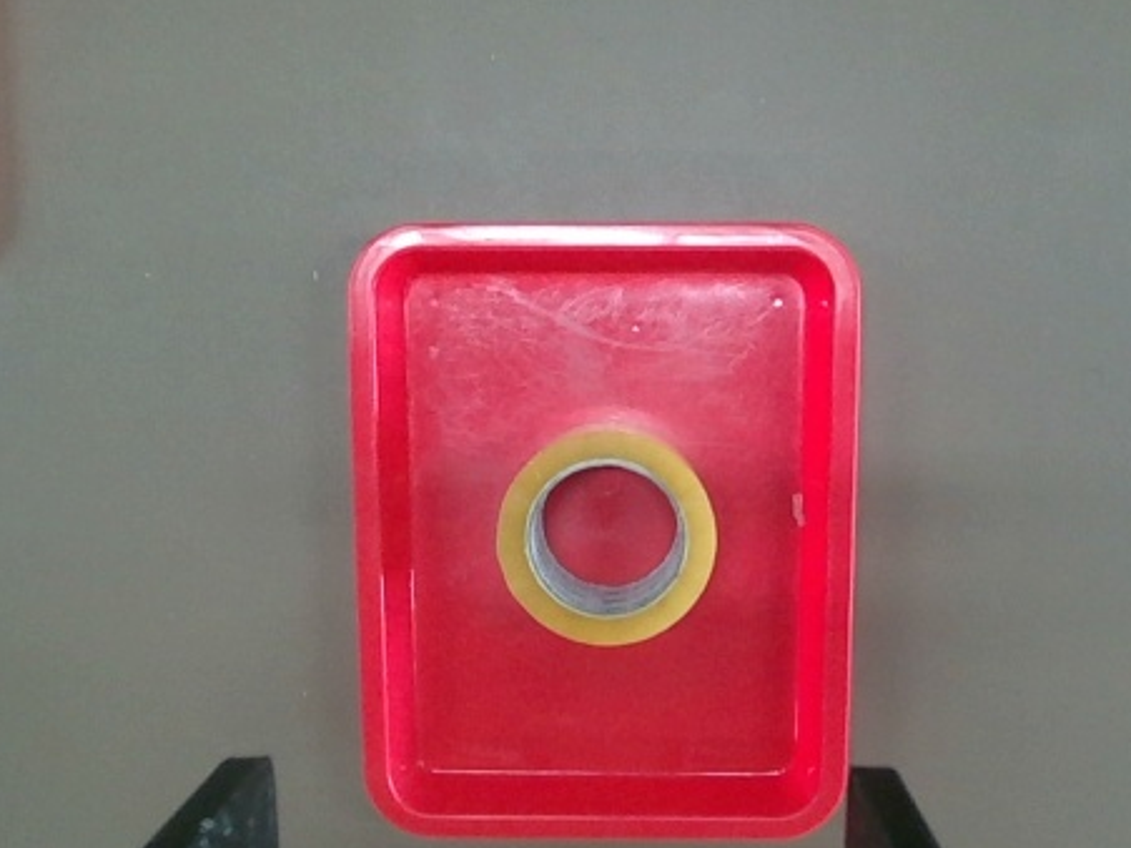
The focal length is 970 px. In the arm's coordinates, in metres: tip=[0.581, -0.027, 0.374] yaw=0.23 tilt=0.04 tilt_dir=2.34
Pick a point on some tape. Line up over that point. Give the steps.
Tape: pixel (605, 535)
Going straight down, the gripper lands at: (621, 486)
Gap right in the image: about -0.009 m
Gap up in the image: about -0.028 m
Image right, in the arm's axes = (cos(yaw), sin(yaw)) = (cos(0.23), sin(0.23)) = (0.974, 0.228)
Image up, in the arm's axes = (-sin(yaw), cos(yaw)) = (-0.228, 0.974)
Move = gap right * image right + gap up * image up = -0.009 * (0.974, 0.228) + (-0.028) * (-0.228, 0.974) = (-0.002, -0.029) m
Target = tip + move = (0.581, -0.027) + (-0.002, -0.029) = (0.579, -0.056) m
Distance to move = sqrt((-0.002)^2 + (-0.029)^2) = 0.029 m
Lined up before moving (within 0.02 m)? 0.029 >= 0.02, so no
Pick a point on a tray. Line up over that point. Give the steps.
Tray: pixel (407, 681)
Going straight down, the gripper lands at: (621, 486)
Gap right in the image: about -0.122 m
Gap up in the image: about -0.109 m
Image right, in the arm's axes = (cos(yaw), sin(yaw)) = (cos(0.23), sin(0.23)) = (0.974, 0.228)
Image up, in the arm's axes = (-sin(yaw), cos(yaw)) = (-0.228, 0.974)
Move = gap right * image right + gap up * image up = -0.122 * (0.974, 0.228) + (-0.109) * (-0.228, 0.974) = (-0.094, -0.134) m
Target = tip + move = (0.581, -0.027) + (-0.094, -0.134) = (0.487, -0.161) m
Distance to move = sqrt((-0.094)^2 + (-0.134)^2) = 0.164 m
Lined up before moving (within 0.02 m)? 0.164 >= 0.02, so no
